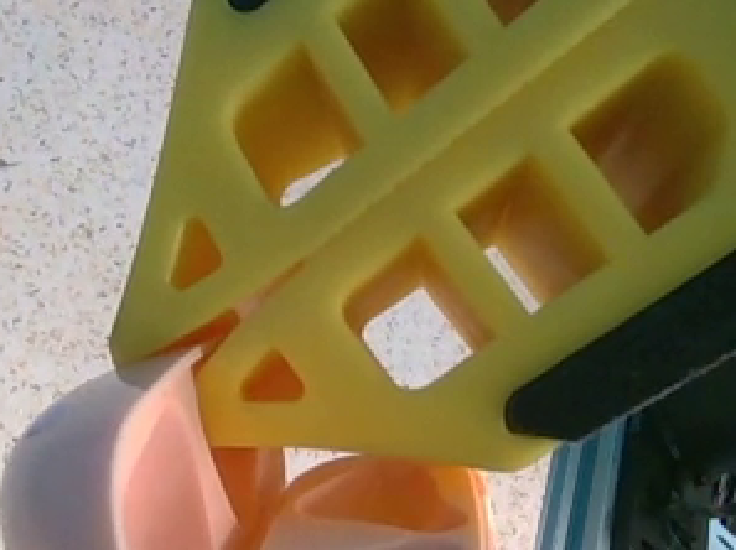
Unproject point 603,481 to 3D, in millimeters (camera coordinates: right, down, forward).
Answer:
(123, 109, 501)

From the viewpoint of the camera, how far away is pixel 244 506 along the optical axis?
0.288ft

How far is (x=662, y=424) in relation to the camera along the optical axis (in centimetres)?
53.4

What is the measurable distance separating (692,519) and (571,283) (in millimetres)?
501

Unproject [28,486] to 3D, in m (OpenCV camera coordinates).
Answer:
(-0.026, 0.016, 0.072)

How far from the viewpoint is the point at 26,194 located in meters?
0.345

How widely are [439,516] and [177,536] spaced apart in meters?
0.023

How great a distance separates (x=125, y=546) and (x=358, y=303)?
0.091ft

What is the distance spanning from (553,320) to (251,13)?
0.036 metres

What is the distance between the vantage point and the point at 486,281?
76mm

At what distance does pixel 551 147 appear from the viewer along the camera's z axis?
7.4cm

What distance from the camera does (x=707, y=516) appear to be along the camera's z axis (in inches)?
21.43

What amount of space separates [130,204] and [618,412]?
1.057 feet

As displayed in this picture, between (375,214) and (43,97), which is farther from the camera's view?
(43,97)

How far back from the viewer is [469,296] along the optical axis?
7.7 cm

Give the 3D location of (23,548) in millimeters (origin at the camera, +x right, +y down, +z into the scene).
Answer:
(-26, 21, 71)

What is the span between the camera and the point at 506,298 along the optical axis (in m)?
0.076

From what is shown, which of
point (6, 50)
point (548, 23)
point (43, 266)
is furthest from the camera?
point (6, 50)

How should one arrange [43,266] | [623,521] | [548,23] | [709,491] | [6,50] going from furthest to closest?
[709,491] → [623,521] → [6,50] → [43,266] → [548,23]

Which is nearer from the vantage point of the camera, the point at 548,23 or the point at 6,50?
the point at 548,23

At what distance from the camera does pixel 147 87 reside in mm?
401

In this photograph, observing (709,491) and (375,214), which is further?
(709,491)
